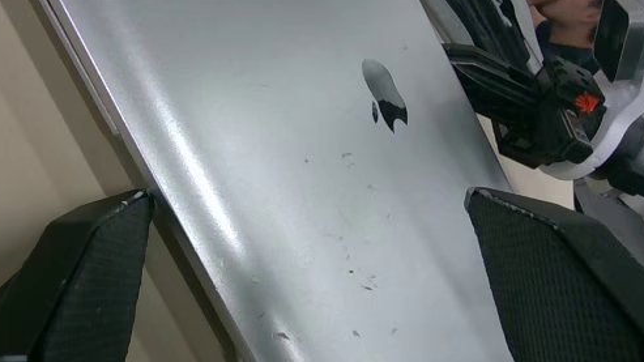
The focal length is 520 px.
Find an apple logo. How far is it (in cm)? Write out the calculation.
Location: (379, 79)
Endpoints: (367, 59), (398, 119)
Apparent size = √((398 - 367)² + (119 - 59)²) = 68 px
Actual size ≈ 2.3 cm
Depth = focal length × actual size / apparent size = 520 × 2.3 / 68 = 17.6 cm
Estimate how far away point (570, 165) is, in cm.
28.6
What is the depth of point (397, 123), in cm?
17.3
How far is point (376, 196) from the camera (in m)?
0.14
